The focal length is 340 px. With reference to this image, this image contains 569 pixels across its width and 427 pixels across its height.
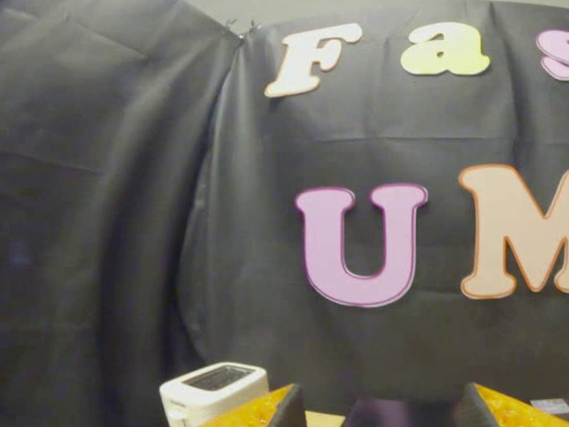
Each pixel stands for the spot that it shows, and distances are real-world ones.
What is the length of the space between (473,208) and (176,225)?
71.9 cm

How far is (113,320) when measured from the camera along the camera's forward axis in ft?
2.31

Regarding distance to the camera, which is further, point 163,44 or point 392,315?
point 163,44

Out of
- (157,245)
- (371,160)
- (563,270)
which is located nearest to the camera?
(563,270)

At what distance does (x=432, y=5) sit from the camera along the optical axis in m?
0.76

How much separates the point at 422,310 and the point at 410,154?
1.248 feet

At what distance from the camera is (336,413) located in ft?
2.08

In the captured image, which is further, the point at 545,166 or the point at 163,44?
the point at 163,44

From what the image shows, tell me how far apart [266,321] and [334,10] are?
106.8cm

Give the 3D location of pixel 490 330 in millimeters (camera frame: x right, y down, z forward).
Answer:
(393, 261, 528)

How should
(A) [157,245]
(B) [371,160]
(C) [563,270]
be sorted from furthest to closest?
(A) [157,245] → (B) [371,160] → (C) [563,270]

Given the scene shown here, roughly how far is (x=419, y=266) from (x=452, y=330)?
0.17 meters

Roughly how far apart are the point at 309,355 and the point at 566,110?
88.4 cm

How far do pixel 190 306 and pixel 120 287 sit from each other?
0.679 feet

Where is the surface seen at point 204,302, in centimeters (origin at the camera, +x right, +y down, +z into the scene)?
(-22.0, 25.1, 83.8)

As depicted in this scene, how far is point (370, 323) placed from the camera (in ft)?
2.11

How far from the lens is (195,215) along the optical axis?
0.89 m

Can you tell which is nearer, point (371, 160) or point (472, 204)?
point (472, 204)

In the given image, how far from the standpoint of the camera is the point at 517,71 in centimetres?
60.5

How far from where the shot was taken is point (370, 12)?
2.763 feet

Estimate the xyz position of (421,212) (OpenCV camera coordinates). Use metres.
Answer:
(0.274, -0.005, 0.638)

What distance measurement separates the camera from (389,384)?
60.0 centimetres

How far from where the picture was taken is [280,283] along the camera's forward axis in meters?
0.75
